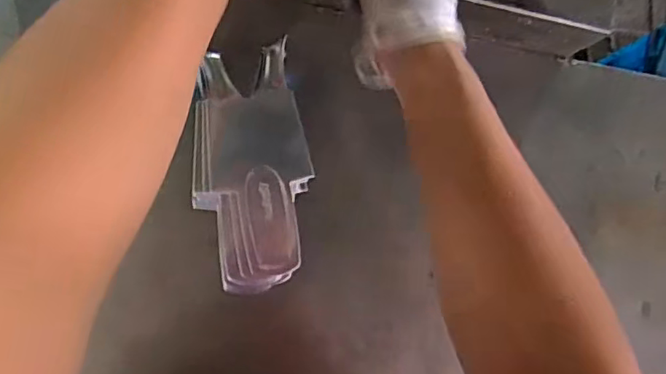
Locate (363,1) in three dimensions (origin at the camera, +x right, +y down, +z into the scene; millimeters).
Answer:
(16, -101, 305)

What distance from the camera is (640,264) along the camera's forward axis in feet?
1.604

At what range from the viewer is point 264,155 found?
0.414 m

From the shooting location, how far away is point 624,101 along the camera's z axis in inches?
19.88

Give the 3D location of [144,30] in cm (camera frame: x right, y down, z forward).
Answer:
(-8.0, -6.6, 23.9)

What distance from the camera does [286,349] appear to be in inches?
17.96

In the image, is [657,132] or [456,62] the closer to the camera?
[456,62]

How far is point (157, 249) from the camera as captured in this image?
43.2 cm

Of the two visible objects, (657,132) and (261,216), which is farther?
(657,132)

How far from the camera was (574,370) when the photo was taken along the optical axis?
0.262 metres

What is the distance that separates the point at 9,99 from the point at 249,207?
0.752 feet

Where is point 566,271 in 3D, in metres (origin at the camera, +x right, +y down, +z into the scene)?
(0.114, 0.041, 0.276)

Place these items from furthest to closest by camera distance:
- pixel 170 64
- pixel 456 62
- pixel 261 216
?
pixel 261 216 > pixel 456 62 > pixel 170 64

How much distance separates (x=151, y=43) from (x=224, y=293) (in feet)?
0.829

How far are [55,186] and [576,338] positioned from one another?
0.234m

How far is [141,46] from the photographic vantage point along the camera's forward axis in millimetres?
237

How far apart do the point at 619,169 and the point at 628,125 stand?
4.2 centimetres

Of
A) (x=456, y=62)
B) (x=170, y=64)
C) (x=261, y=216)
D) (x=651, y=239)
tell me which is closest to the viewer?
(x=170, y=64)

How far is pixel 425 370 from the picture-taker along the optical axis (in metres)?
0.464

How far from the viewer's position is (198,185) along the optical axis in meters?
0.416

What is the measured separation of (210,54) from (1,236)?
0.246 metres

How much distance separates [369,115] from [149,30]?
0.262 m

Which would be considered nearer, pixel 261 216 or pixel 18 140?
pixel 18 140
